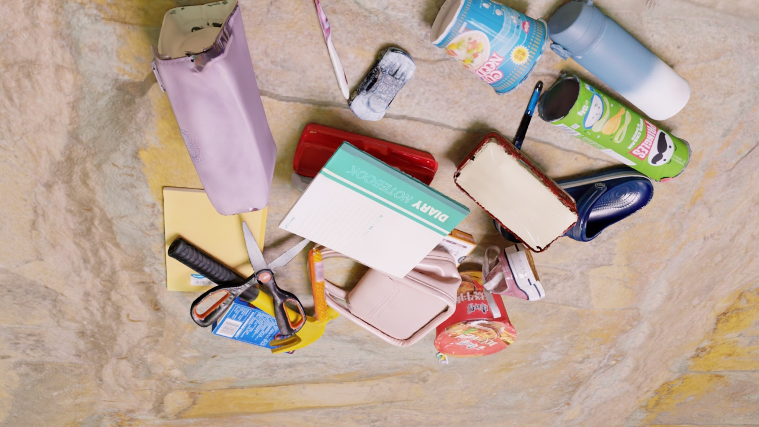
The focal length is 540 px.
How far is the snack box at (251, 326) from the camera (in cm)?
95.1
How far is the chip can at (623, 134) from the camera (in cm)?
76.0
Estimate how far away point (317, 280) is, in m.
0.844
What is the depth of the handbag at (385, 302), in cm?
87.8
